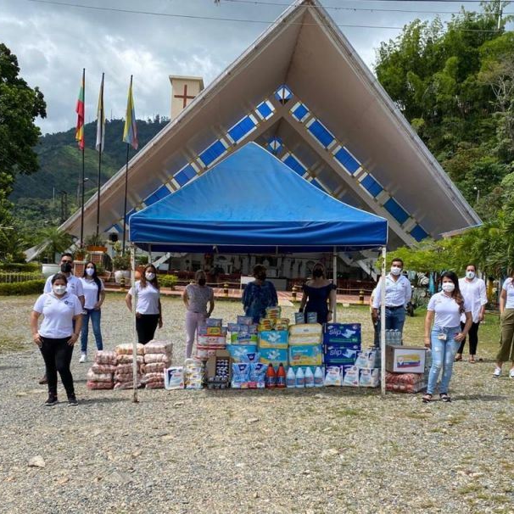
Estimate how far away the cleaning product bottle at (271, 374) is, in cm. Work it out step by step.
Edge pixels: (270, 363), (270, 388)
Physical size ≈ 29.0 cm
Size in the image = 388 − 363 = 25 px
Focal length ≈ 650 px
Depth = focal length × physical size ÷ size in the image = 650 × 29.0 ÷ 25 = 754.0 cm
